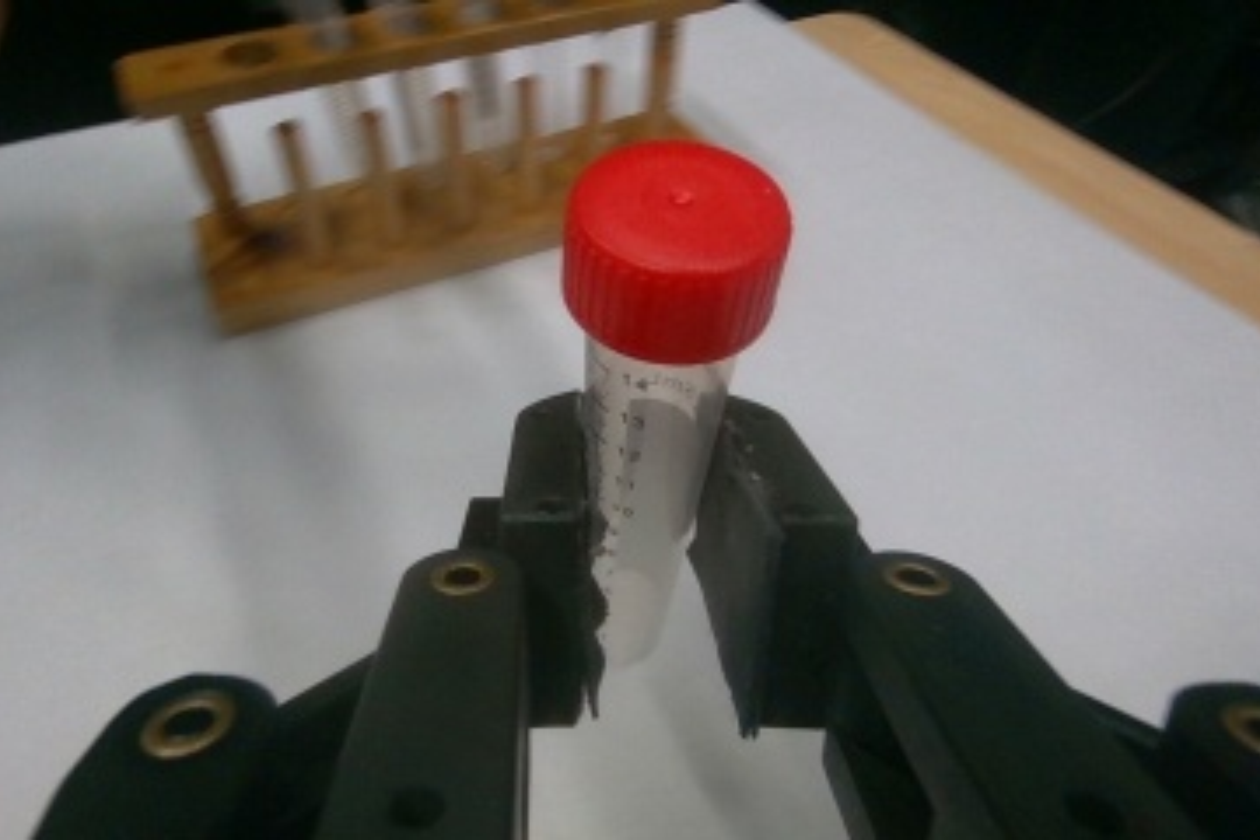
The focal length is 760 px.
1. Looking at the picture, what's the actual width of the cap, in cm?
1.7 cm.
2. Can you estimate how far the wooden rack at (327,246) is from the cap at (677,215), in cm?
27.2 cm.
3. Which is farther away in this picture, the cap or the wooden rack?
The wooden rack.
